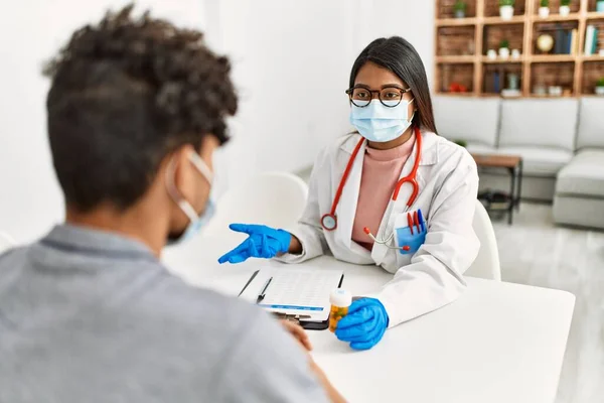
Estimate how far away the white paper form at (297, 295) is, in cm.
136.5
